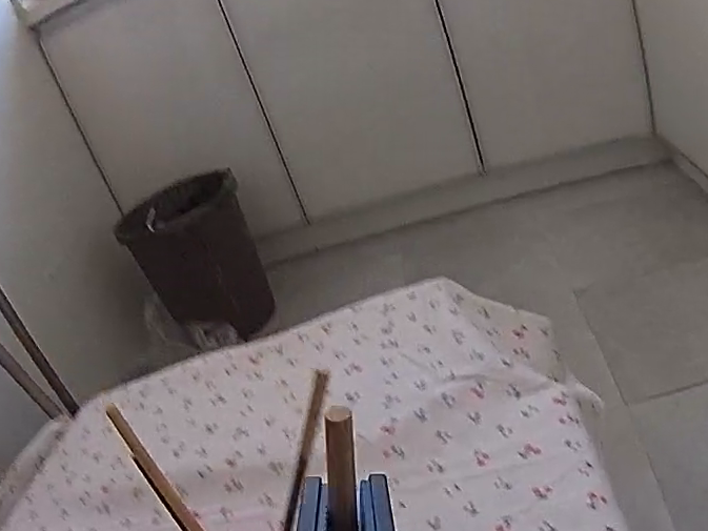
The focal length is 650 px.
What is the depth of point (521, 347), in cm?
65.7
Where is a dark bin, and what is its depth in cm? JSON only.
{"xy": [189, 241], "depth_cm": 113.2}
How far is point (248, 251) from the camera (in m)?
1.253
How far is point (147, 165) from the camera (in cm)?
133.9
